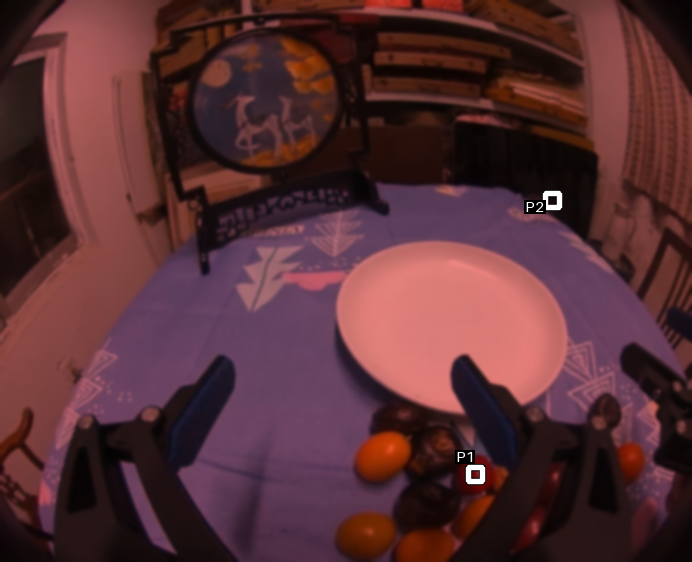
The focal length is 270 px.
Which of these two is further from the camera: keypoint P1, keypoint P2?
keypoint P2
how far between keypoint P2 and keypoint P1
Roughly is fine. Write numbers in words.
one hundred forty-seven centimetres
